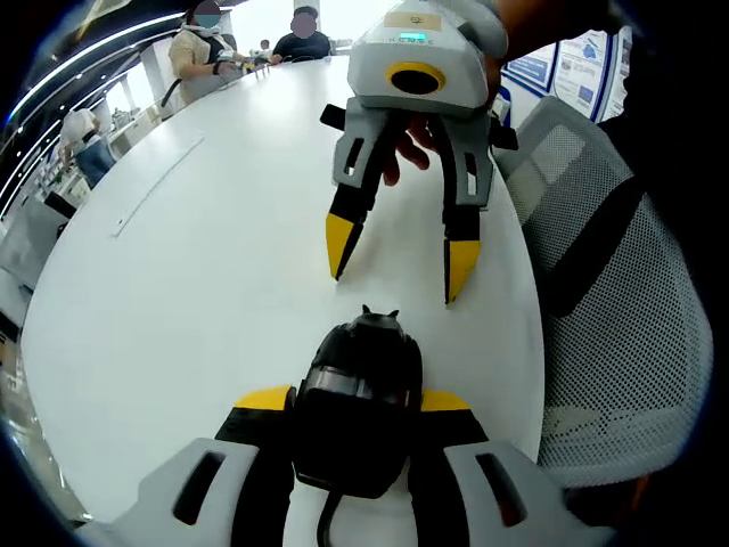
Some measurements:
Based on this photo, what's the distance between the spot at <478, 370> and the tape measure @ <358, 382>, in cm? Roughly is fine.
About 12 cm

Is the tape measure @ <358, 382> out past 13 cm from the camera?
Nope

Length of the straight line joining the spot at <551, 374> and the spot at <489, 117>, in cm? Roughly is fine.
About 22 cm

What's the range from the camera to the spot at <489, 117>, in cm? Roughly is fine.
About 11 cm

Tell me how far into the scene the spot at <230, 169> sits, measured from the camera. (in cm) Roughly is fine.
About 30 cm

